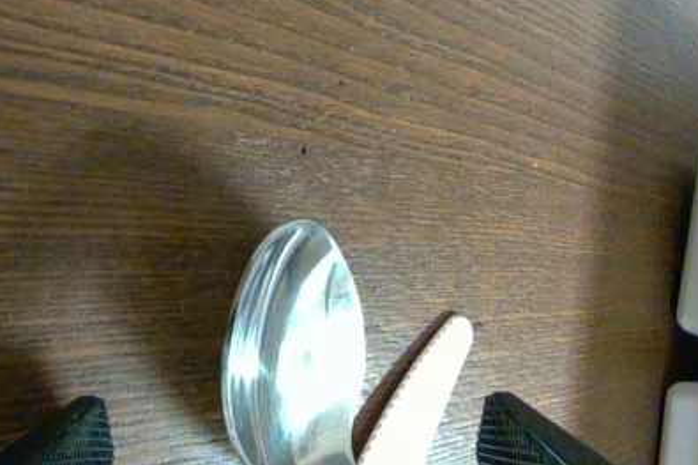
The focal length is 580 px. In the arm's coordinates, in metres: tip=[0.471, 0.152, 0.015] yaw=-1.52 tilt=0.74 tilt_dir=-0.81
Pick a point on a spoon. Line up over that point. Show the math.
Spoon: at (294, 338)
Where the gripper would land: (219, 386)
Offset right in the picture ~ 0.003 m
Offset up in the picture ~ 0.013 m
Picture right, in the arm's axes = (cos(yaw), sin(yaw)) = (cos(-1.52), sin(-1.52)) = (0.051, -0.999)
Picture up, in the arm's axes = (-sin(yaw), cos(yaw)) = (0.999, 0.051)
Move = offset right * picture right + offset up * picture up = 0.003 * (0.051, -0.999) + 0.013 * (0.999, 0.051) = (0.013, -0.002) m
New position = tip + move = (0.471, 0.152) + (0.013, -0.002) = (0.484, 0.150) m
Distance to move = sqrt(0.013**2 + (-0.002)**2) = 0.013 m
Lined up before the move (within 0.02 m)? 0.013 < 0.02, so yes
